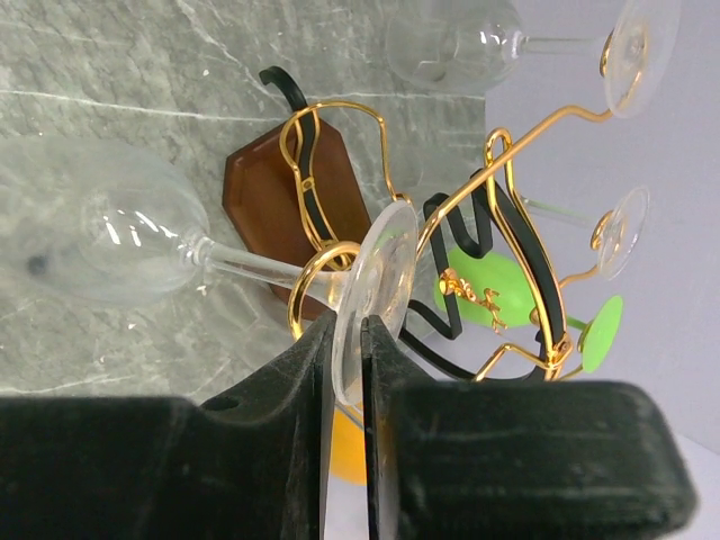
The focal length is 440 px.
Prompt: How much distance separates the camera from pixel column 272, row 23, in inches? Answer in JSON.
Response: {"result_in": 15}

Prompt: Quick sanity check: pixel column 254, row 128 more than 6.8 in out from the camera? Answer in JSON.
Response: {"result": true}

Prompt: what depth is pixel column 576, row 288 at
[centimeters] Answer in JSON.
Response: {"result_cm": 60}

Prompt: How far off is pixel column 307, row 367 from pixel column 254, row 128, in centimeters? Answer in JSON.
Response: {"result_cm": 35}

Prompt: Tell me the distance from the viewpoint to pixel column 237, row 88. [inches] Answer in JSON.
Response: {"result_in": 15}

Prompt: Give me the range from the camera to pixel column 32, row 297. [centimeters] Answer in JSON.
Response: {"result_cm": 33}

